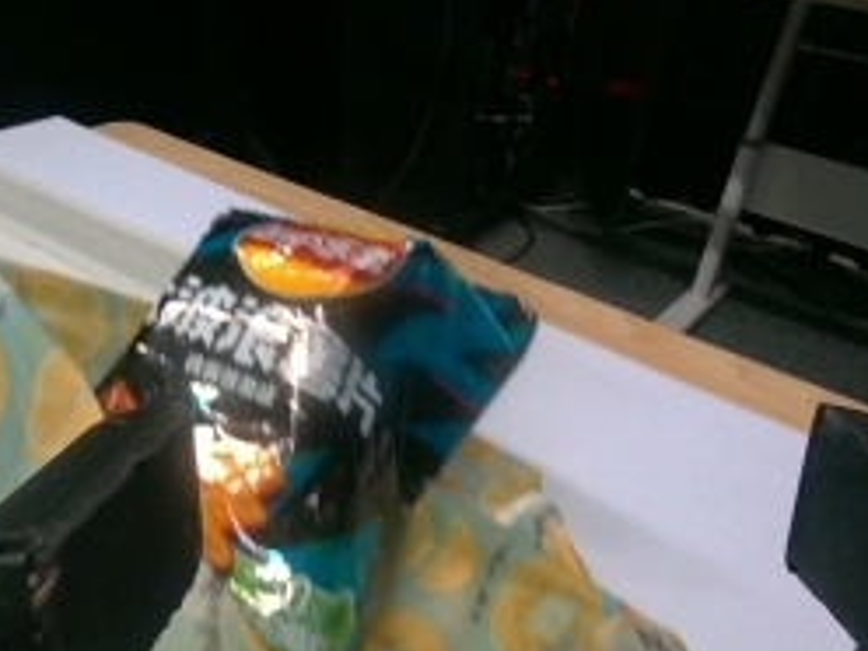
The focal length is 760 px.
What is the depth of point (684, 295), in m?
1.74
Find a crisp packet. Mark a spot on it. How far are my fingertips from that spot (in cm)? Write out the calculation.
Where the fingertips would meet: at (478, 467), depth ≈ 11.2 cm
Crisp packet: at (344, 348), depth ≈ 25.8 cm
Ahead = object depth - fingertip depth = 25.8 - 11.2 = 14.6 cm
Right of the fingertips ≈ -3.3 cm
Down from the fingertips ≈ -3.0 cm
Total distance = √(ahead² + right² + down²) = √(14.6² + (-3.3)² + (-3.0)²) = 15.3 cm
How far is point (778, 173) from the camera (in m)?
1.57
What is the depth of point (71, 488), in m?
0.07
